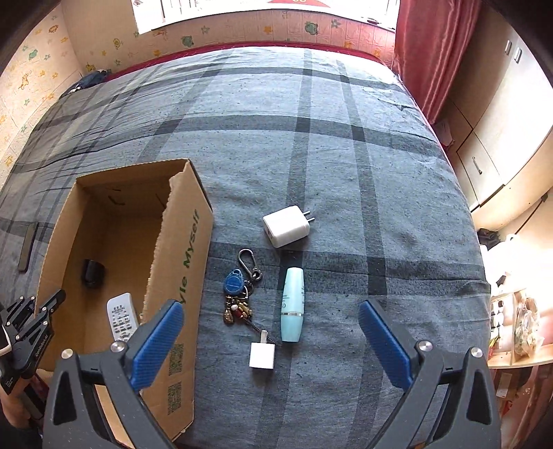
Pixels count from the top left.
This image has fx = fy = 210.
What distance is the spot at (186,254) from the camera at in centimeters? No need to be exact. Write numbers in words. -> Twenty-one centimetres
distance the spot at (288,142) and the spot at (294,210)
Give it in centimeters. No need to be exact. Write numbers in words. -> Sixteen centimetres
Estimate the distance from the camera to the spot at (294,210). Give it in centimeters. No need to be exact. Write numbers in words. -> Twenty-eight centimetres
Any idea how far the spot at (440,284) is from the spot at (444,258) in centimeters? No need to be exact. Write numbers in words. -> Five centimetres
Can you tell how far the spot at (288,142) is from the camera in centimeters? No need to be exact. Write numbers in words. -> Thirty-six centimetres
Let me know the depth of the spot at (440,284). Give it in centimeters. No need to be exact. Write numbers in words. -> Twenty-four centimetres
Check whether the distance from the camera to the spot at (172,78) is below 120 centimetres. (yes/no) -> Yes
